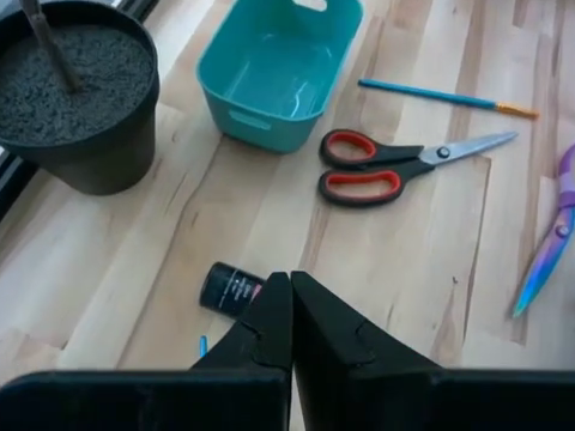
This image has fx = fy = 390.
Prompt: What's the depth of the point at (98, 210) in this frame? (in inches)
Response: 11.7 in

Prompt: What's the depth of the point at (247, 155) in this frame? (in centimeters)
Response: 33.3 cm

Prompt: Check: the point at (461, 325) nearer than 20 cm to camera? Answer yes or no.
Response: no

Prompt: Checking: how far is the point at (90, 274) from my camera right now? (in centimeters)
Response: 27.5 cm

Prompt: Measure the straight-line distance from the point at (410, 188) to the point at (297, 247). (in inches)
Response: 4.4 in

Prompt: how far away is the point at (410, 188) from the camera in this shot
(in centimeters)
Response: 33.9 cm

